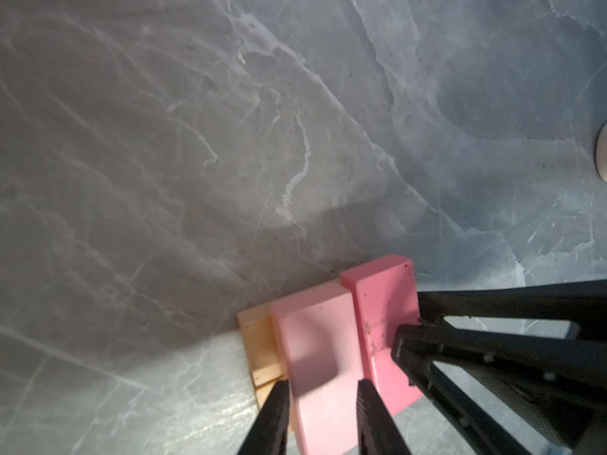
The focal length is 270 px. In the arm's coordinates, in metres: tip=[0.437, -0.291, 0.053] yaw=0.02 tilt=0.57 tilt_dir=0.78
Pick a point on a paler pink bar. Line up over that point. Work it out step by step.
Paler pink bar: at (314, 338)
Where the gripper would land: (313, 387)
Error right in the image ≈ 0.000 m
Error up in the image ≈ 0.017 m
Image right, in the arm's axes = (cos(yaw), sin(yaw)) = (cos(0.02), sin(0.02)) = (1.000, 0.020)
Image up, in the arm's axes = (-sin(yaw), cos(yaw)) = (-0.020, 1.000)
Move = error right * image right + error up * image up = 0.000 * (1.000, 0.020) + 0.017 * (-0.020, 1.000) = (0.000, 0.017) m
Target = tip + move = (0.437, -0.291) + (0.000, 0.017) = (0.437, -0.274) m
Distance to move = sqrt(0.000^2 + 0.017^2) = 0.017 m
Lined up already (within 0.02 m)? 0.017 < 0.02, so yes
